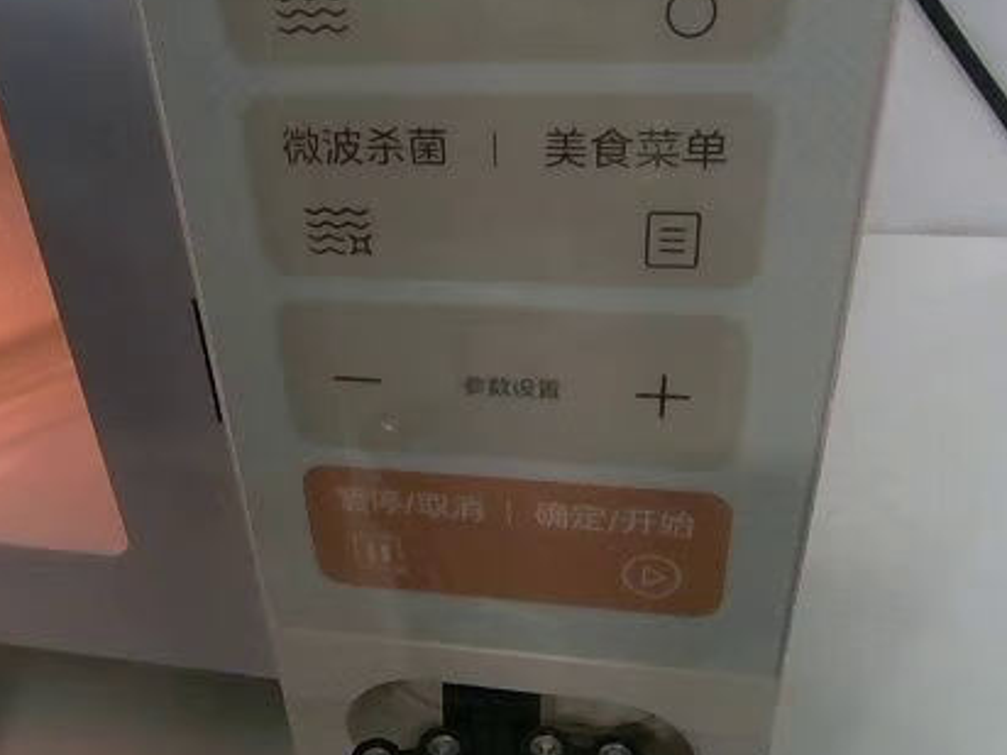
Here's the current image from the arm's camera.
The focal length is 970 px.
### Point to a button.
[387, 707]

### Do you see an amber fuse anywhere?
no

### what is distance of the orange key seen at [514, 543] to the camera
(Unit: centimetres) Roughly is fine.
13 cm

